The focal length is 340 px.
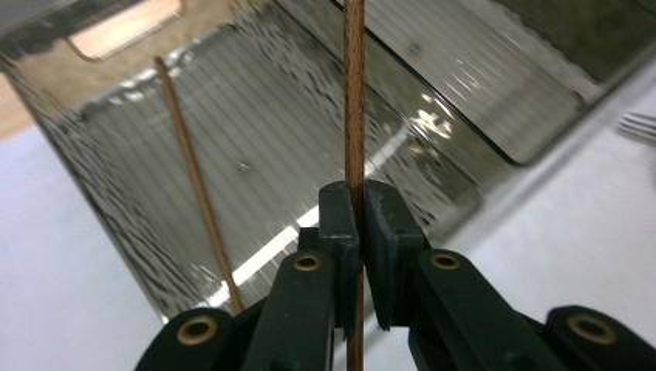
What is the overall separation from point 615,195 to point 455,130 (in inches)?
4.91

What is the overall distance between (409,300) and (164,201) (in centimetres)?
21.7

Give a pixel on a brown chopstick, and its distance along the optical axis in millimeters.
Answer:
(355, 108), 89 millimeters

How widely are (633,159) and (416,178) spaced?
17.1cm

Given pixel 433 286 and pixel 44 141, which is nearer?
pixel 433 286

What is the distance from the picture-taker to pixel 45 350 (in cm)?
20.6

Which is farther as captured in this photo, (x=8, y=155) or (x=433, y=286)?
(x=8, y=155)

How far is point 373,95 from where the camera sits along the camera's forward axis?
0.914 feet

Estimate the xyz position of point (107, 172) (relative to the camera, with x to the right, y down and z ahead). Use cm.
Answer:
(-14.9, -0.9, 22.5)

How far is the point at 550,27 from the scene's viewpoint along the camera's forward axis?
294mm

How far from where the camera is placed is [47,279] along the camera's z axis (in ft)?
0.729

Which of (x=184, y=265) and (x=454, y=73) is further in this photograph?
(x=454, y=73)

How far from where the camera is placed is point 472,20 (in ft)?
1.007

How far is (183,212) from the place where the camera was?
0.787 ft

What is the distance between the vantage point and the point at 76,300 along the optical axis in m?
0.217

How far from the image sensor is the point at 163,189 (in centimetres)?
24.6

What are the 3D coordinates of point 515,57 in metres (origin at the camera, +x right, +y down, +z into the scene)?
(0.164, -0.112, 0.291)

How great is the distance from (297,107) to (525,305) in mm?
216
